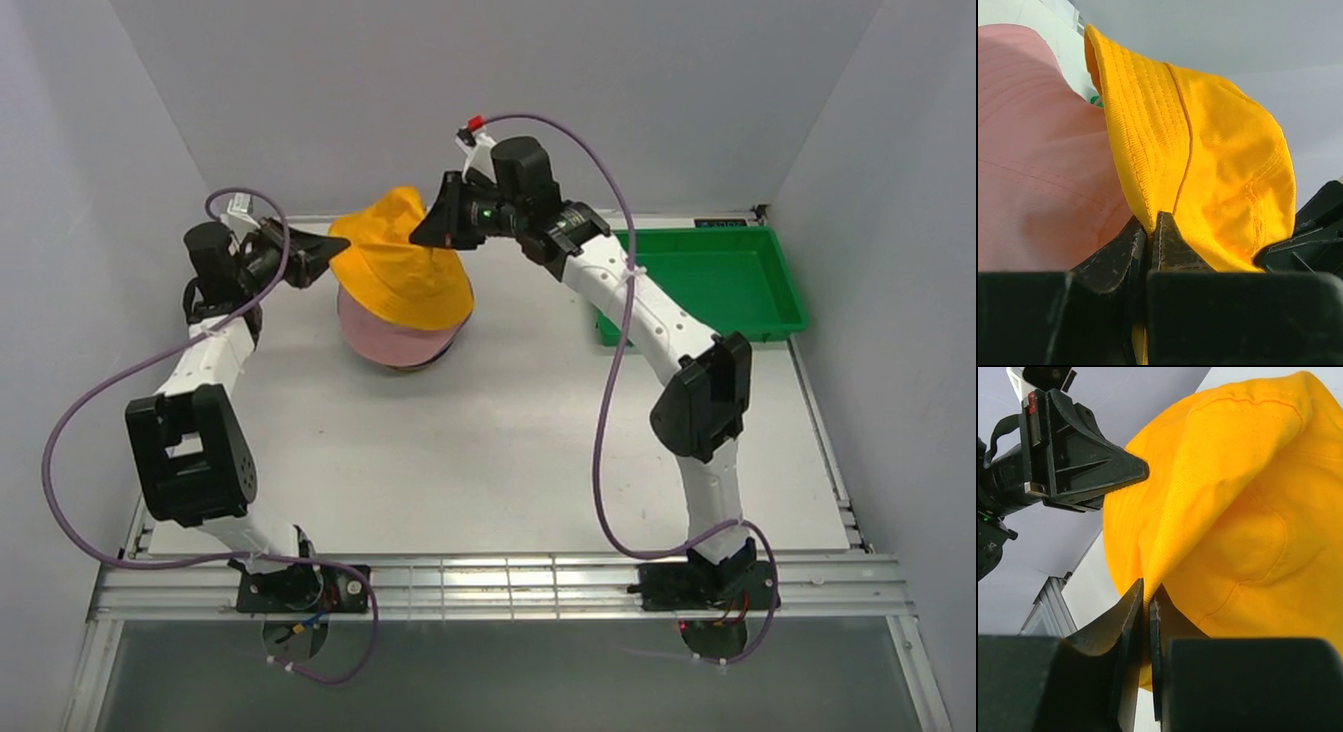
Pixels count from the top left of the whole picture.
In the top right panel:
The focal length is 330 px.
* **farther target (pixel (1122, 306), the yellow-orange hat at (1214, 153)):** yellow-orange hat at (1214, 153)
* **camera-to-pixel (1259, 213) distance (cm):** 21.5
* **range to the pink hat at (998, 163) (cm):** 18.2
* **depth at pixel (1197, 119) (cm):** 18.8
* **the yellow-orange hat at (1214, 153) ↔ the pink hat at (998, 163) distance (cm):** 12.3
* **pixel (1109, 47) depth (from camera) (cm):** 16.5
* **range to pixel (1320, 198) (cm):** 28.8
